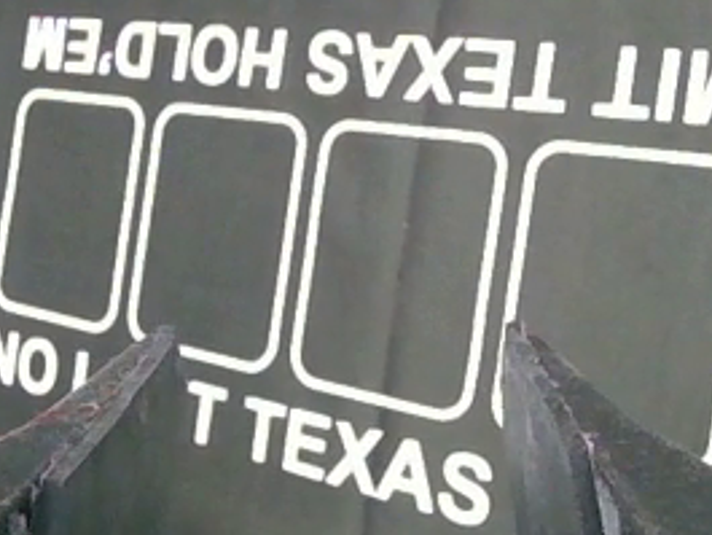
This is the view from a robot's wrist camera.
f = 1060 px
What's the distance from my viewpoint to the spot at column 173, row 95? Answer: 16.2 in
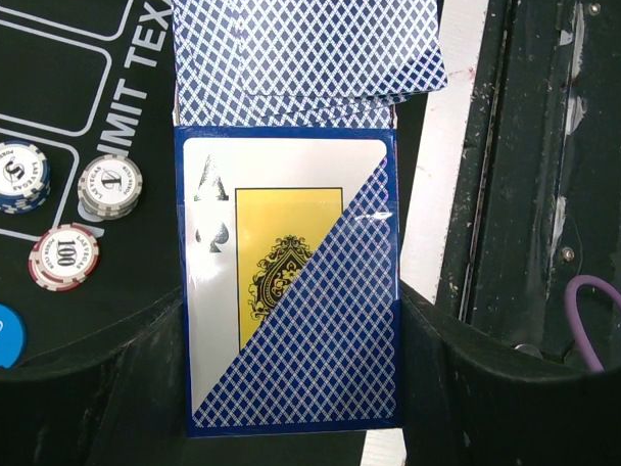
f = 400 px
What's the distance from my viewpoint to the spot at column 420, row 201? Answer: 12.6 in
